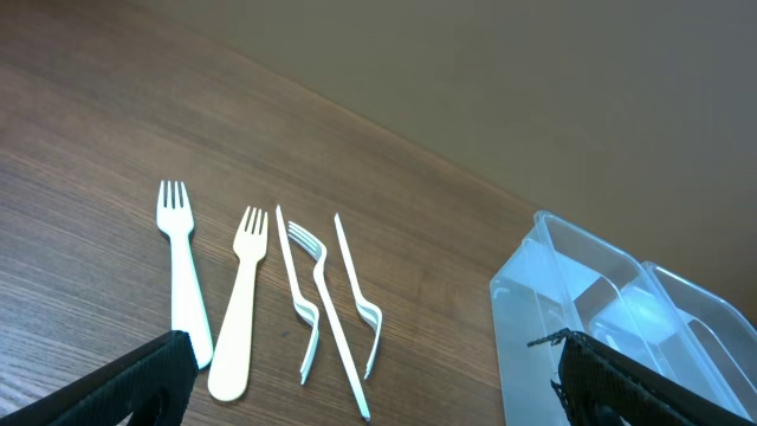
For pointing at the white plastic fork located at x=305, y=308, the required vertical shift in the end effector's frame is down.
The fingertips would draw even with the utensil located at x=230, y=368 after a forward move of 10 cm.
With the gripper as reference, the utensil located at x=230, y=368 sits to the left.
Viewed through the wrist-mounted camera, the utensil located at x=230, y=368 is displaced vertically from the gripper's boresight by 12 cm down.
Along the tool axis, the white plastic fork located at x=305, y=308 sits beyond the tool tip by 16 cm.
